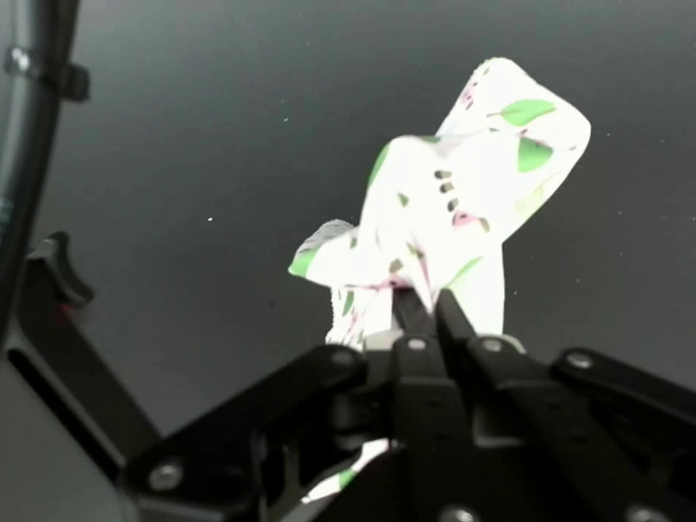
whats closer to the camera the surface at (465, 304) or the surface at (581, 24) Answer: The surface at (465, 304).
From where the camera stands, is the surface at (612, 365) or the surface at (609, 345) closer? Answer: The surface at (612, 365).
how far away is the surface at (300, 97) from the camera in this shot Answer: Roughly 37.5 cm.
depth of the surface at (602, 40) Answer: Roughly 34.5 cm.
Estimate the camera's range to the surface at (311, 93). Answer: Roughly 37.3 cm.
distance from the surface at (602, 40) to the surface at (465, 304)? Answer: Roughly 25.3 cm.
